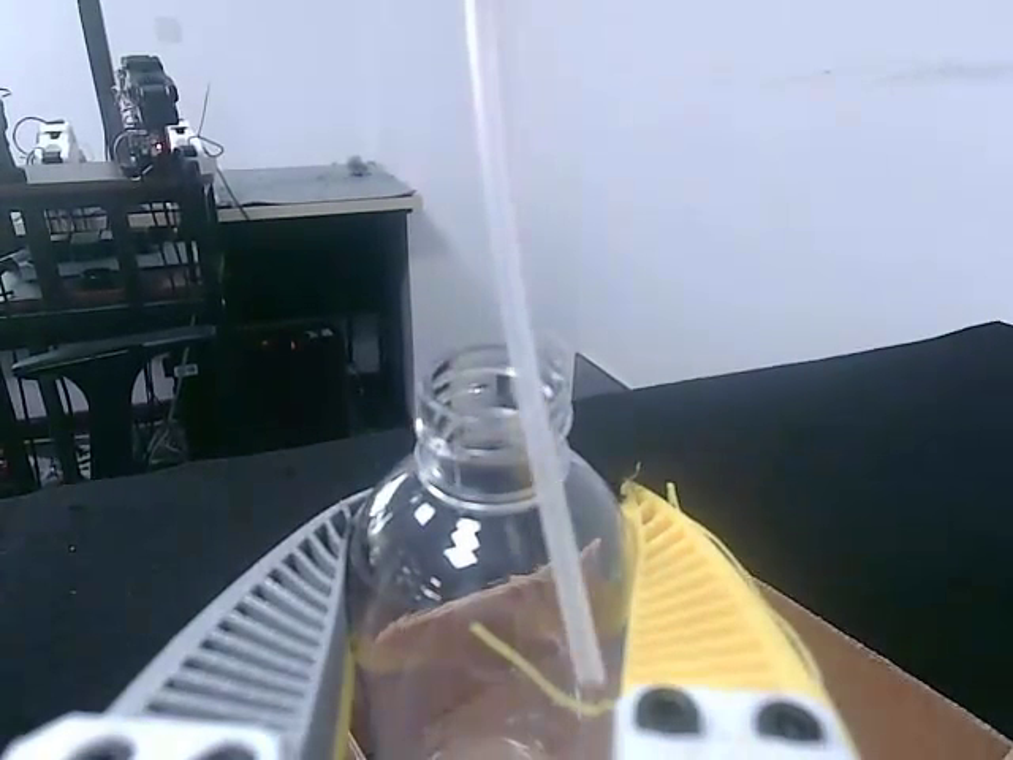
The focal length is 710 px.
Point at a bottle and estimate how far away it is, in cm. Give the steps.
Location: (455, 621)
Endpoints: (350, 554), (625, 551)
Size in pixels = sqrt((625 - 350)**2 + (554 - 551)**2) = 275 px
Physical size ~ 4.1 cm
Depth = focal length * physical size / size in pixels = 710 * 4.1 / 275 = 10.6 cm
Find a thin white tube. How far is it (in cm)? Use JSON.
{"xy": [557, 545], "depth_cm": 9.8}
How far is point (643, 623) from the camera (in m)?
0.096
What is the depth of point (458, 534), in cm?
10.1
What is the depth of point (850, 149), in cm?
93.4
